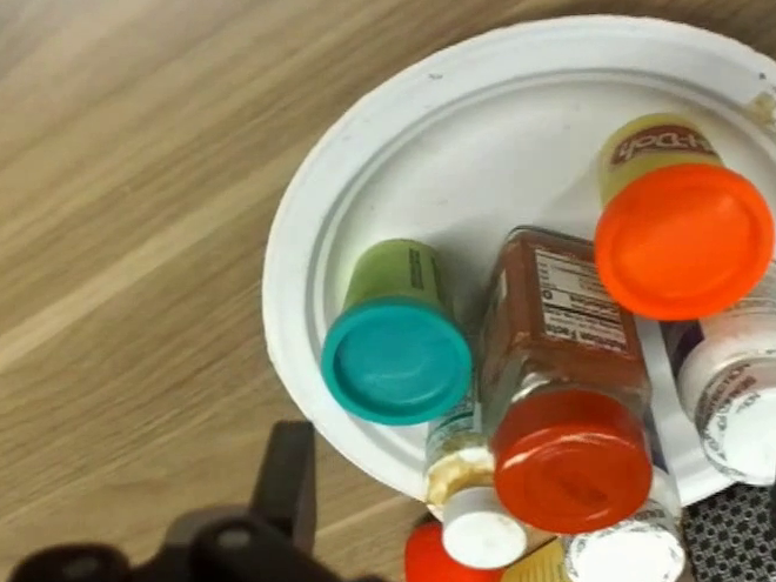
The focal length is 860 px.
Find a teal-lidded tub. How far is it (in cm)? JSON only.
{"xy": [396, 361], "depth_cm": 29.2}
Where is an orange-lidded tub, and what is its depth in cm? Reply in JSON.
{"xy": [684, 240], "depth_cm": 25.3}
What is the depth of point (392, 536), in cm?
42.0
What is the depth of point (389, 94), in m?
0.27
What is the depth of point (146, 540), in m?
0.44
